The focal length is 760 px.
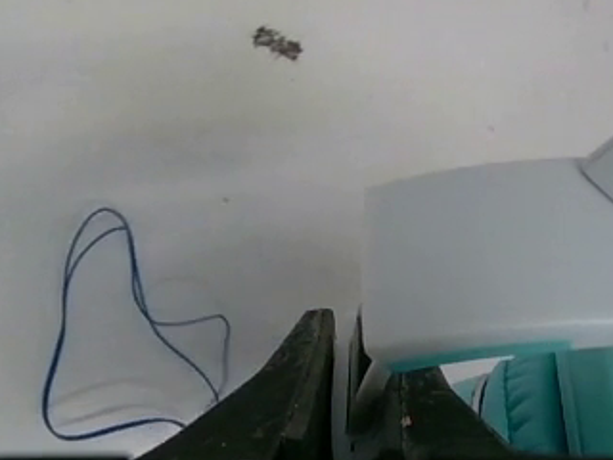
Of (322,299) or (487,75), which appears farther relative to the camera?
(487,75)

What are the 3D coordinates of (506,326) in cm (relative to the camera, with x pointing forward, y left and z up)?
(8.9, -2.4, -1.2)

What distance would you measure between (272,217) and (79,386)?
0.126m

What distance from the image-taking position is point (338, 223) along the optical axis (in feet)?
1.406

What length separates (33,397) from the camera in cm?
34.7

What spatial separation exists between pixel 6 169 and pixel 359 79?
0.626 ft

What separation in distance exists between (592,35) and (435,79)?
16.1 cm

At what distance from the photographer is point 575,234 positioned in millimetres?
94

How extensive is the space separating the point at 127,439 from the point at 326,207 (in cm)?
15.8

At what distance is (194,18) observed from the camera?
37.2 centimetres

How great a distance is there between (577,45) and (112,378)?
38.7 centimetres

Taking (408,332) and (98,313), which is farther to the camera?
(98,313)

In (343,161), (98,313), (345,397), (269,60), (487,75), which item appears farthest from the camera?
(487,75)

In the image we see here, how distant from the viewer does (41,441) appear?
350 millimetres

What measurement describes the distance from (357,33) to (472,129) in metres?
0.105

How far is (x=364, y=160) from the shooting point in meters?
0.435

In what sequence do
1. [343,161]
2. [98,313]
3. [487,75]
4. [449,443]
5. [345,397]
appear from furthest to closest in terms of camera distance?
[487,75], [343,161], [98,313], [345,397], [449,443]

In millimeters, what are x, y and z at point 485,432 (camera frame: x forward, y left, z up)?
(88, -22, -24)

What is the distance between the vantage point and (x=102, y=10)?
34.7 cm

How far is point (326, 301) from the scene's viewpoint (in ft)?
1.408

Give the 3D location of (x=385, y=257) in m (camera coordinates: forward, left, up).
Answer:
(0.100, -0.011, -0.004)

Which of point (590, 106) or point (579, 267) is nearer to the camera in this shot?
point (579, 267)

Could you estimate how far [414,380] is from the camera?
0.350 ft
